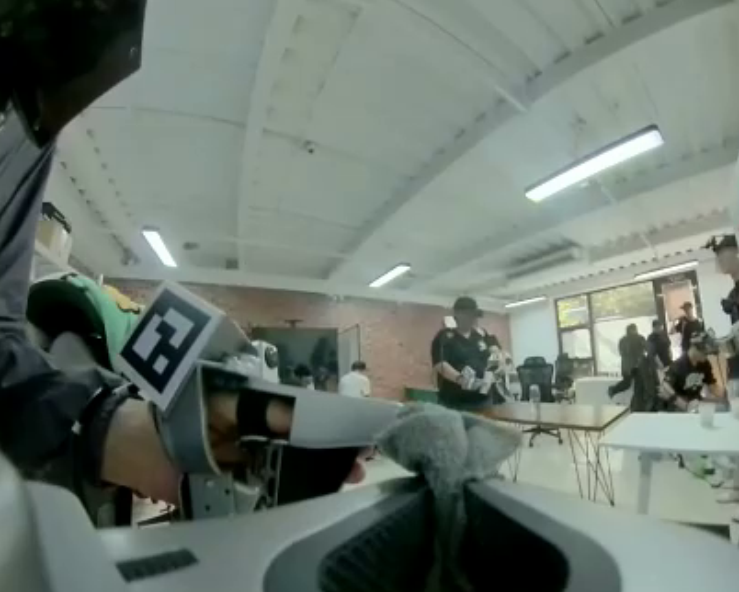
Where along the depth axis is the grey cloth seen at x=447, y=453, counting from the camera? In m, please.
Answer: Roughly 0.088 m
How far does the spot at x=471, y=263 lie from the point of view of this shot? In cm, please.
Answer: Roughly 422.2 cm
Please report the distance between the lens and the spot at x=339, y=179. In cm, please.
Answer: Roughly 282.2 cm
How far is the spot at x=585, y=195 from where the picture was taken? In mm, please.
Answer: Roughly 2551 mm
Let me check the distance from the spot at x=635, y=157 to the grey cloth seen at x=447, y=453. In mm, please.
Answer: Roughly 3320 mm
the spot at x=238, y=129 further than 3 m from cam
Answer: No
